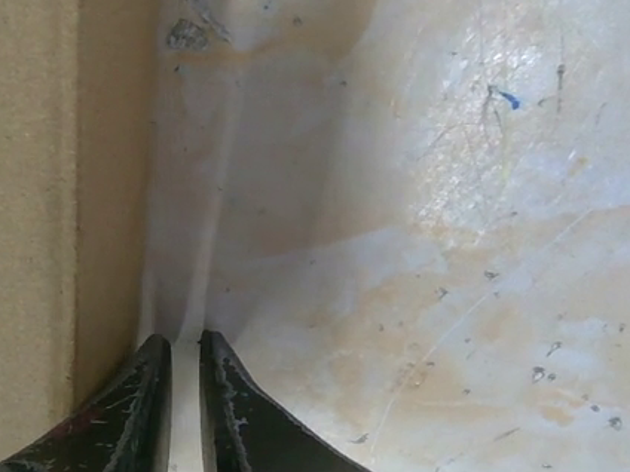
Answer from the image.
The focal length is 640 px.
what depth is the surface at (303,355) at
Use a full sentence. Answer: The photo places the surface at (303,355) at a depth of 14.8 cm.
Depth reading at the surface at (9,74)? Use a full sentence. Answer: The distance from the camera to the surface at (9,74) comes out to 9.5 cm.
please estimate depth for the surface at (342,367)
Use a full sentence. Answer: The surface at (342,367) appears at a camera distance of 14.9 cm.
How far away does the surface at (223,337) sit from the point where this was shot? Use a full sentence. Answer: Measured from the camera, the surface at (223,337) is 14.2 cm away.
Give me the depth of the surface at (171,294). Use a full sentence. Answer: The scene depth at the surface at (171,294) is 14.3 cm.
